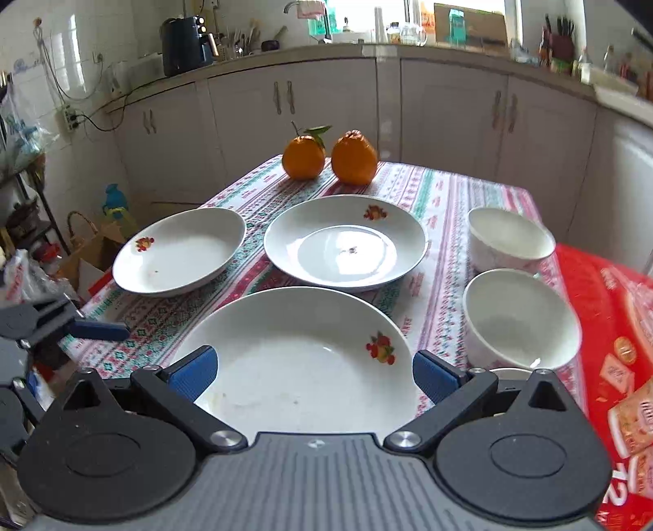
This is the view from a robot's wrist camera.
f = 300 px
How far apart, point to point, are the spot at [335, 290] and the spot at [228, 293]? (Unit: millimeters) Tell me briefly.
The spot at [228, 293] lies at a distance from the spot at [335, 290] of about 125 mm.

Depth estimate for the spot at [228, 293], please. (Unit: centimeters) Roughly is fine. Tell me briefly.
The spot at [228, 293] appears at a camera distance of 32 cm.

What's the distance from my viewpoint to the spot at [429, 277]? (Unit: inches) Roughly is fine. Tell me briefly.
In camera coordinates, the spot at [429, 277] has a depth of 12 in.

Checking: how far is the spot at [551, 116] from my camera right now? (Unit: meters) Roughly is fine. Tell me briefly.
The spot at [551, 116] has a depth from the camera of 0.69 m.

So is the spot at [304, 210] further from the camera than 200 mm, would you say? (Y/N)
Y

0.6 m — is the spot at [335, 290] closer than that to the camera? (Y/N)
Y

